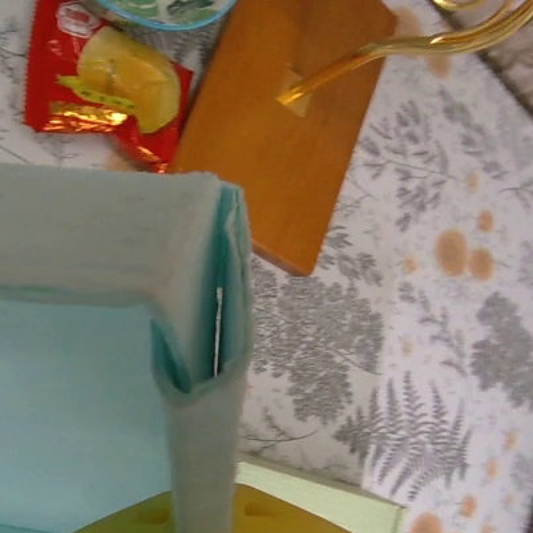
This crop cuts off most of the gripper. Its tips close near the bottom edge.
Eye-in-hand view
Quick sanity check: is the red snack packet at <104, 80> closer than 20 inches to the end effector tips? (Y/N) Y.
